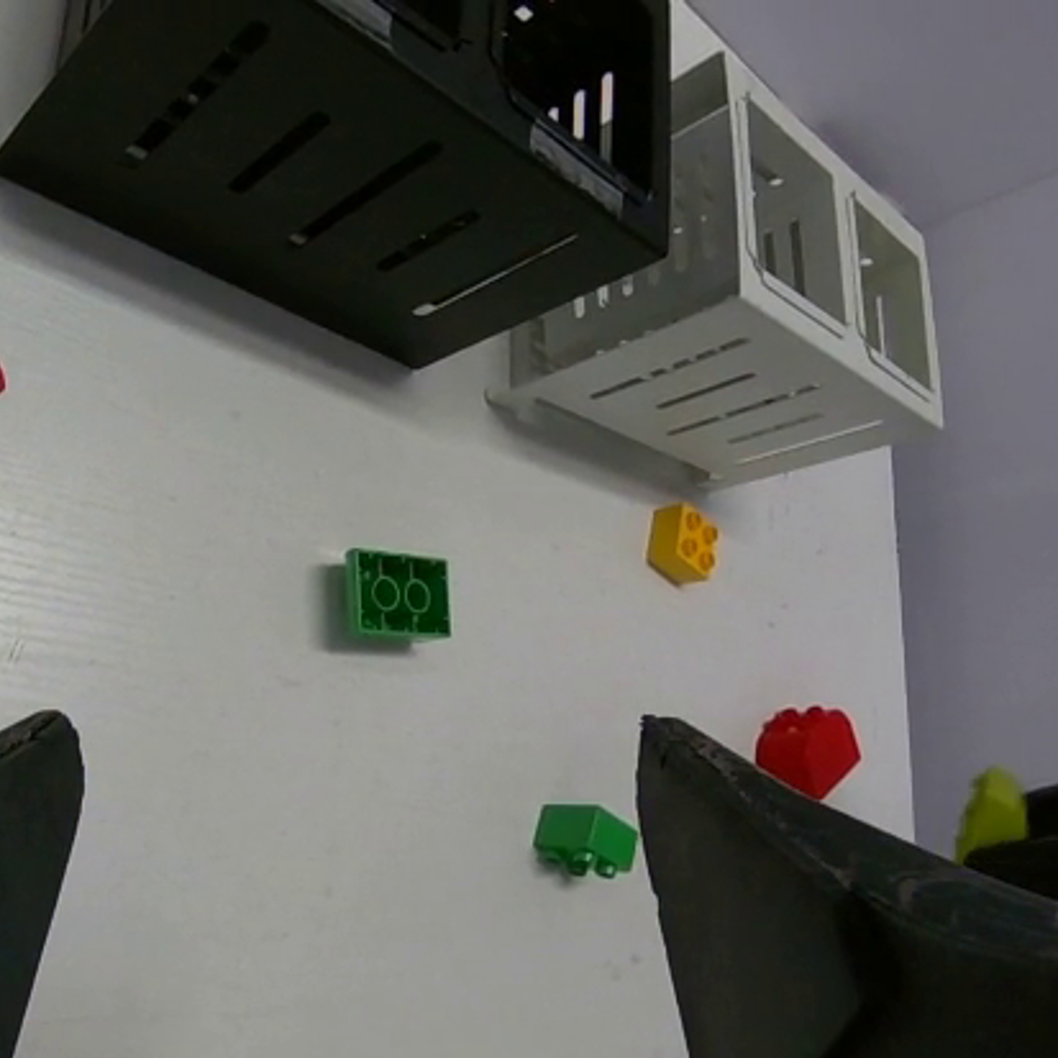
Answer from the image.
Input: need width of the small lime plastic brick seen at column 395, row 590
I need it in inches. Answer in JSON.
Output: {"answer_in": 1.3}
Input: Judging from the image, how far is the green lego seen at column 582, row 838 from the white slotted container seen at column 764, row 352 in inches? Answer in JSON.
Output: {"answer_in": 8.6}
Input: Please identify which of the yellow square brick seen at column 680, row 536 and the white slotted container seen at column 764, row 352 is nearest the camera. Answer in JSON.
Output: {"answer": "white slotted container"}
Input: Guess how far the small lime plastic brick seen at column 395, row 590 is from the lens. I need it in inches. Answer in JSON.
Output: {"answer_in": 15.2}
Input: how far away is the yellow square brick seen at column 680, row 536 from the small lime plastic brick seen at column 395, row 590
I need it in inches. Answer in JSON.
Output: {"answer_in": 8.2}
